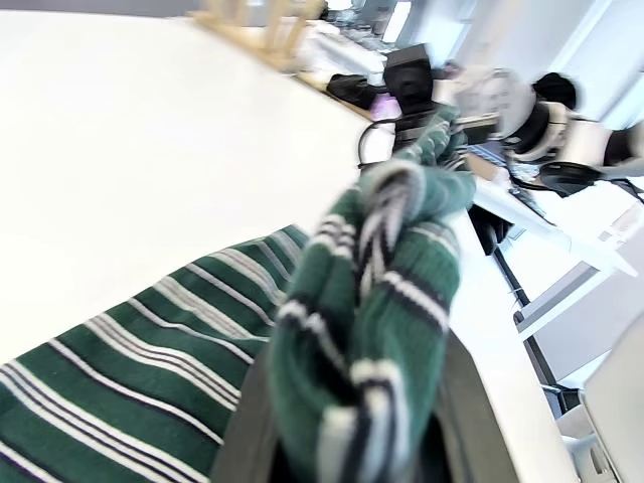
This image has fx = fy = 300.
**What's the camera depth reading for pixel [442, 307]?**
6.7 cm.

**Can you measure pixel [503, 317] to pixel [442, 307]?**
31.4 cm.

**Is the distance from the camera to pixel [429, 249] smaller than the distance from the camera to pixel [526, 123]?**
Yes.

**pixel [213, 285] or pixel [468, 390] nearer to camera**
Pixel [468, 390].

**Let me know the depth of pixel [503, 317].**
33.2 cm.

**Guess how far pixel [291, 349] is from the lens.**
6.4 cm.

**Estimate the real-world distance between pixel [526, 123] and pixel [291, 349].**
42.5 cm.

